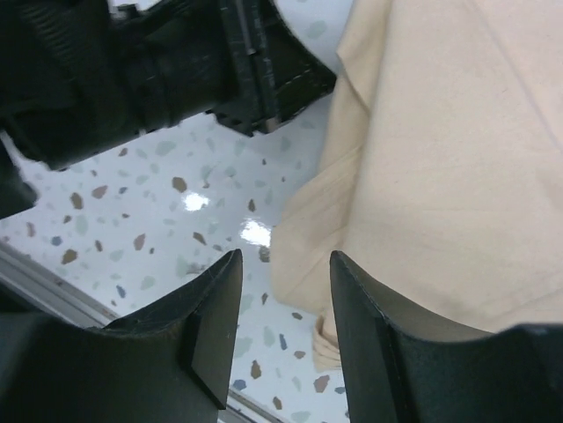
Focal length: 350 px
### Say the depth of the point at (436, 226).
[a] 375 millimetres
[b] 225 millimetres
[b]

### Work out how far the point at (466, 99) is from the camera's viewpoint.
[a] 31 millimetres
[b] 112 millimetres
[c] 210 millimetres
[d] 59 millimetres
[c]

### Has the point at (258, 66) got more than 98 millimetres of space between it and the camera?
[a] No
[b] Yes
[b]

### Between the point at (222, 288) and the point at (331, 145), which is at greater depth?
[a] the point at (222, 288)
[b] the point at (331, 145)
[b]

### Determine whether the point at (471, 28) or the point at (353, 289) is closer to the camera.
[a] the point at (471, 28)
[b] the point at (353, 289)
[b]

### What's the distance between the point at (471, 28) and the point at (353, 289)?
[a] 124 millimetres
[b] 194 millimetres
[b]

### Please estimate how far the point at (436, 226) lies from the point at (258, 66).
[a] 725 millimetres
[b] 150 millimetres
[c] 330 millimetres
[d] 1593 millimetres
[b]

